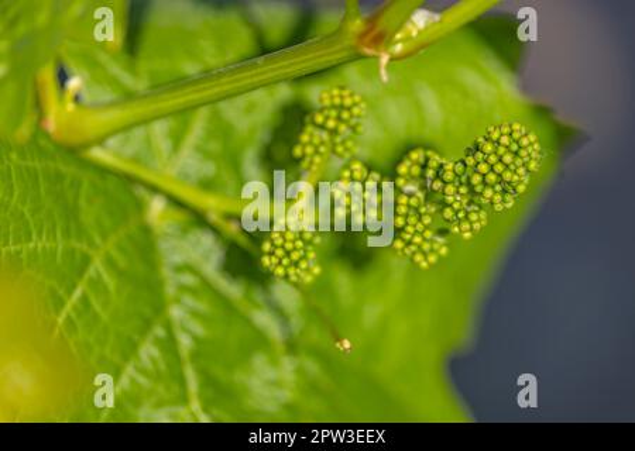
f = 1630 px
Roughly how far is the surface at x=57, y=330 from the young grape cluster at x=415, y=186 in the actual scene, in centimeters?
7.5 cm.

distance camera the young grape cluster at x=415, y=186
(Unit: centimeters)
30.8 cm.

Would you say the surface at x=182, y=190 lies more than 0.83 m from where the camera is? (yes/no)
No.

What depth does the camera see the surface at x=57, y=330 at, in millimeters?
317 mm.

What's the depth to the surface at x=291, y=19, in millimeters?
403 mm.

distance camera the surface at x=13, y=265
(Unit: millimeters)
304 mm.

